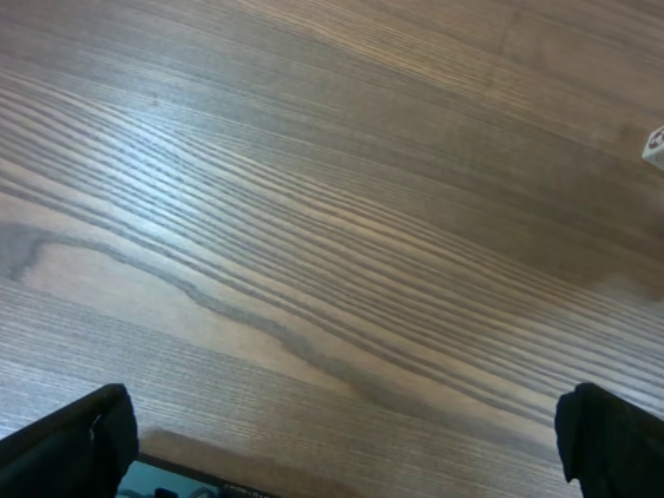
Q: How far is the spot at pixel (x=140, y=433) from where the picture was taken?
A: 317 millimetres
Q: What's the camera-distance offset of the spot at pixel (x=588, y=179) beyond the spot at pixel (x=96, y=410)?
A: 289 millimetres
Q: Give me the range from the camera to the spot at pixel (x=328, y=79).
A: 375 millimetres
Q: Give the depth of the spot at pixel (x=401, y=89) relative to the camera.
A: 378 millimetres
Q: How far apart are the spot at pixel (x=328, y=79) and the spot at pixel (x=234, y=458) in real space, point to point?
A: 302 millimetres
Q: How far from the spot at pixel (x=140, y=433) is the spot at pixel (x=428, y=224)?
A: 260 millimetres
